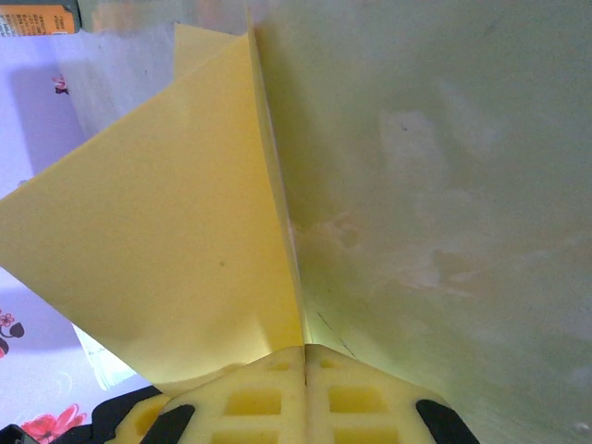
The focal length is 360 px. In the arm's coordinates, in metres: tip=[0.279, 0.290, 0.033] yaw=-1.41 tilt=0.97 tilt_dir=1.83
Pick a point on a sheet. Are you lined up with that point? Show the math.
Sheet: at (166, 240)
Spot straight below the gripper: (363, 329)
Error right in the picture ≈ -0.044 m
Error up in the picture ≈ 0.022 m
Picture right, in the arm's axes = (cos(yaw), sin(yaw)) = (cos(-1.41), sin(-1.41)) = (0.160, -0.987)
Picture up, in the arm's axes = (-sin(yaw), cos(yaw)) = (0.987, 0.160)
Move = error right × picture right + error up × picture up = -0.044 × (0.160, -0.987) + 0.022 × (0.987, 0.160) = (0.015, 0.047) m
New position = tip + move = (0.279, 0.290) + (0.015, 0.047) = (0.294, 0.337) m
Length of the move = √(0.015² + 0.047²) = 0.049 m
Lined up (within 0.02 m)? 0.049 ≥ 0.02, so no
